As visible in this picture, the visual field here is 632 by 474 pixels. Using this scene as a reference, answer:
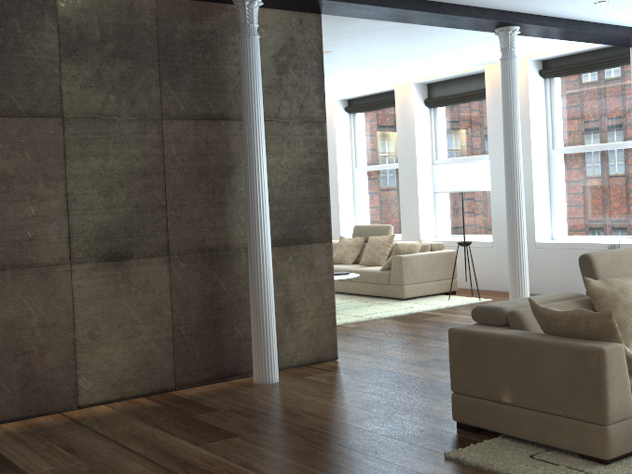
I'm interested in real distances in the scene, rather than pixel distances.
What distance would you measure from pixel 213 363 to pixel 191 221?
1.10 m

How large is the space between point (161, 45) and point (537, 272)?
645cm

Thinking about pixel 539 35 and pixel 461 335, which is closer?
pixel 461 335

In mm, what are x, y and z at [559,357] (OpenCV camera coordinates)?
(1211, 598, 4231)

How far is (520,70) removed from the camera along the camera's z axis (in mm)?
10709

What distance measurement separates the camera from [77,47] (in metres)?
5.58

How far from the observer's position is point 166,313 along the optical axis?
601cm

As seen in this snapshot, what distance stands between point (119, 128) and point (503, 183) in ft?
21.4

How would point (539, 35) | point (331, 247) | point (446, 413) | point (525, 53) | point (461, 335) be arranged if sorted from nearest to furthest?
point (461, 335)
point (446, 413)
point (331, 247)
point (539, 35)
point (525, 53)

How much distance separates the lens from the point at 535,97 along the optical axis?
1071 centimetres

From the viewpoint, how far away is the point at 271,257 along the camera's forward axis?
658 cm

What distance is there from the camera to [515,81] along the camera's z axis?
791cm

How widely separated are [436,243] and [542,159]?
1.74 meters

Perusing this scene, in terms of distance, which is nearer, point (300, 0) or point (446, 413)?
point (446, 413)

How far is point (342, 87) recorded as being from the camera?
1222 cm

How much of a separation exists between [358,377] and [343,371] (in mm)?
279

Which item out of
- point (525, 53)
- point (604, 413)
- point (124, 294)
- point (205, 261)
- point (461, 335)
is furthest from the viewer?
point (525, 53)

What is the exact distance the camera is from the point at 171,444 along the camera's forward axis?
472cm

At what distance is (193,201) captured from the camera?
6.14 meters

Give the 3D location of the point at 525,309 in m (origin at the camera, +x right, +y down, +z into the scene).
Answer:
(1.17, 0.41, 4.74)

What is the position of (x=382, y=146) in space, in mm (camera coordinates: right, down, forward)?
(1069, -1460, 13394)

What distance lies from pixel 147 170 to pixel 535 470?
333 cm
